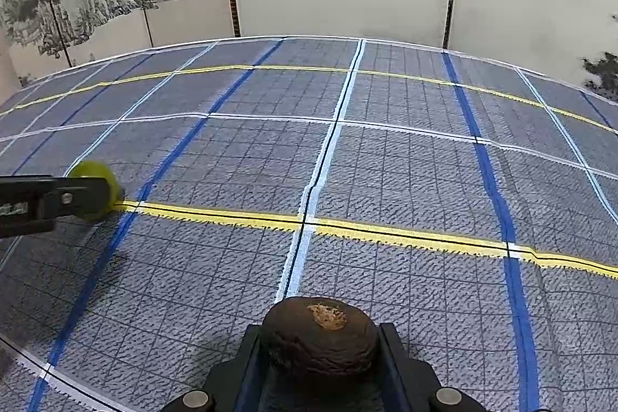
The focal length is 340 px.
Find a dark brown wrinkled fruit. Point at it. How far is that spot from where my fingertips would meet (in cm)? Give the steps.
Where the fingertips would meet: at (319, 340), depth ≈ 12.9 cm
Dark brown wrinkled fruit: at (321, 341), depth ≈ 10.1 cm
Forward = object depth − fingertip depth = 10.1 − 12.9 = -2.8 cm
Right of the fingertips ≈ 0.0 cm
Down from the fingertips ≈ -0.8 cm
Distance = √(forward² + right² + down²) = √((-2.8)² + 0.0² + (-0.8)²) = 2.9 cm
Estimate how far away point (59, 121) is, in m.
0.293
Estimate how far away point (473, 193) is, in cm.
18.0
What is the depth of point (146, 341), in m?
0.129
